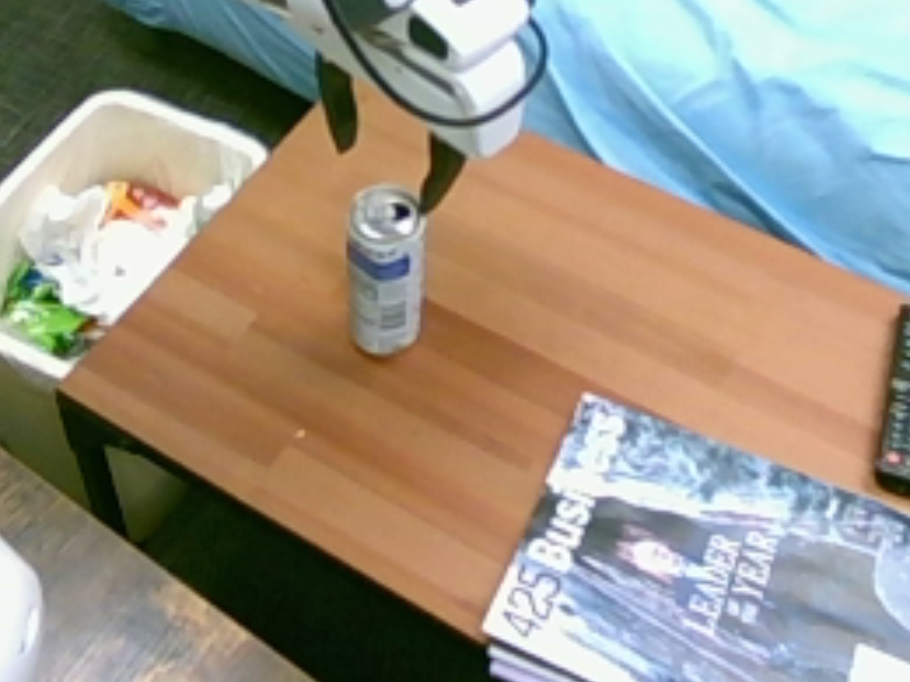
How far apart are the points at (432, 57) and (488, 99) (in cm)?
4.3
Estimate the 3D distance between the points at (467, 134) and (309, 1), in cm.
18.7
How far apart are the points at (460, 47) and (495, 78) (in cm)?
4.0
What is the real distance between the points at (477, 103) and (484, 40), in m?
0.041
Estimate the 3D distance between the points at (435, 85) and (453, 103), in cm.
1.6
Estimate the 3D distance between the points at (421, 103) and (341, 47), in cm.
7.6
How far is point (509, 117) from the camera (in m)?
0.876
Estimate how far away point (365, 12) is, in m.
0.743
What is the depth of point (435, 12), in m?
0.833
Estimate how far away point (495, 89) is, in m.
0.854
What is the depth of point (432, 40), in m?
0.836
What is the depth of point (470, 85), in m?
0.844
